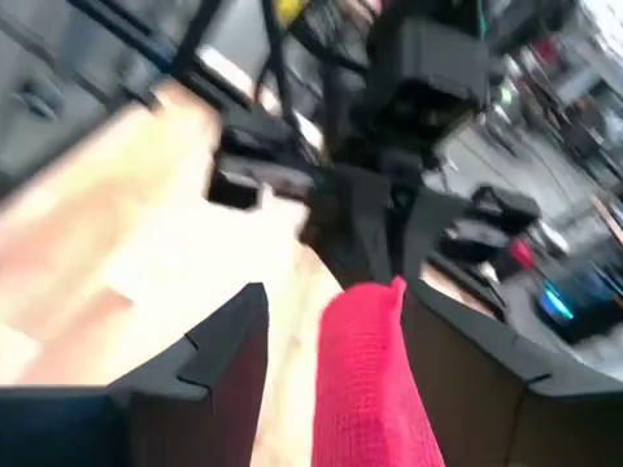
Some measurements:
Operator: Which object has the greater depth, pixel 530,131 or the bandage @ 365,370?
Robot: Pixel 530,131.
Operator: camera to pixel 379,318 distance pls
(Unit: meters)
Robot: Roughly 0.145 m.
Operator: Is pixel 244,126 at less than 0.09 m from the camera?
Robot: No.
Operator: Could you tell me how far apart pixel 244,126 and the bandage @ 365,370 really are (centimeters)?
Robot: Roughly 12.3 cm.
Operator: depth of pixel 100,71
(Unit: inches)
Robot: Roughly 62.8 in.
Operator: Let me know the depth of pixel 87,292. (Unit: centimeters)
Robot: Roughly 35.2 cm.
